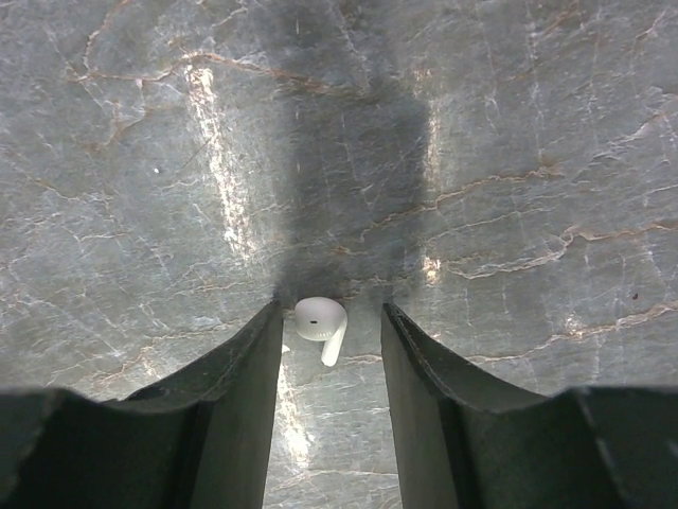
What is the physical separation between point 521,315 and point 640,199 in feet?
0.174

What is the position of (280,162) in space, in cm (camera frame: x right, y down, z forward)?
(-1.7, -2.8, 12.7)

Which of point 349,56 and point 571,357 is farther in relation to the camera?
point 571,357

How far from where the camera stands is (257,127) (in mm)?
122

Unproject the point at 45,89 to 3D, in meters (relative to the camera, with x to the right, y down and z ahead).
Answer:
(-0.085, -0.048, 0.119)

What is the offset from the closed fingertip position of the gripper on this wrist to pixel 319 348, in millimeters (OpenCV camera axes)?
(-5, 15, 11)

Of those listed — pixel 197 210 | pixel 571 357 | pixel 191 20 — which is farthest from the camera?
pixel 571 357

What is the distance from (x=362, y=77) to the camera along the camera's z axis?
115 mm

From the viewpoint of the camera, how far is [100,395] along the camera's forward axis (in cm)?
17.6

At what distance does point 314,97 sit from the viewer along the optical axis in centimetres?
11.8

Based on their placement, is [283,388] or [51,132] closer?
[51,132]

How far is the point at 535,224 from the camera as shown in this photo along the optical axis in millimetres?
134

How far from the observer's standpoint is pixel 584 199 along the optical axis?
0.130 meters

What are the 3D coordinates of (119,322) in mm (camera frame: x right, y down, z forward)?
(-83, 26, 157)

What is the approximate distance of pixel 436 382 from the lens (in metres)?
0.080

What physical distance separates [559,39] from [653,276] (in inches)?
3.46

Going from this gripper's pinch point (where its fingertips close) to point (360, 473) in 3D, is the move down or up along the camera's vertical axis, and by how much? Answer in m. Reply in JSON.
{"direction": "down", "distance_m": 0.083}

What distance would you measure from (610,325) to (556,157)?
71mm

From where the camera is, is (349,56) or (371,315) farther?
(371,315)

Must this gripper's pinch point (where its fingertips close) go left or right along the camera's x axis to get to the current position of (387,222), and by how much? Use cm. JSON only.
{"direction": "right", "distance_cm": 1.8}

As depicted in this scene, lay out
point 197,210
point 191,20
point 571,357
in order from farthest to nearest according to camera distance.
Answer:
1. point 571,357
2. point 197,210
3. point 191,20

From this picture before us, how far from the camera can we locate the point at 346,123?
0.121 meters

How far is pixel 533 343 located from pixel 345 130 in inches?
4.17

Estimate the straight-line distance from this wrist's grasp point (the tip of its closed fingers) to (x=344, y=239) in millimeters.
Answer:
29

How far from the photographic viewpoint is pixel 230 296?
0.493 ft

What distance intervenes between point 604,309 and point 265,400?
124 millimetres

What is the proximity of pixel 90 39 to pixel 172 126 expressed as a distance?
3.0cm
